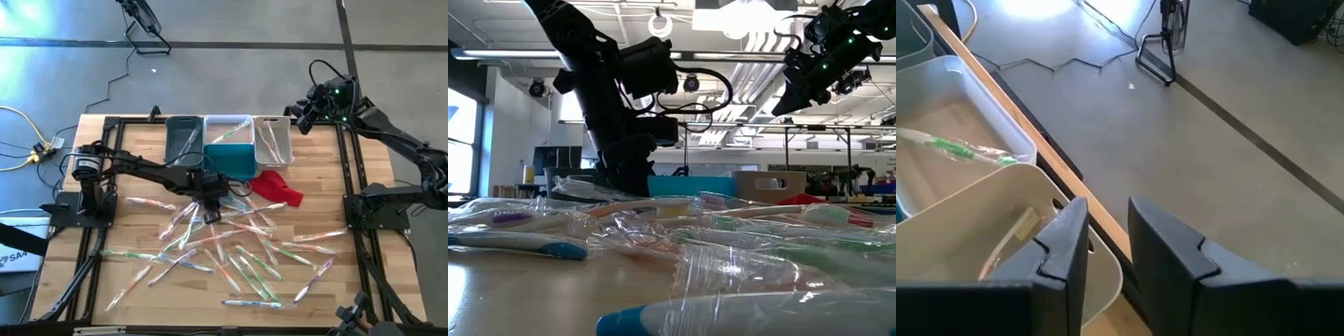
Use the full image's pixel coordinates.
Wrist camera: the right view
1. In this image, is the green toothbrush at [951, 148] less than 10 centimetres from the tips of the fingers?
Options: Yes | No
No
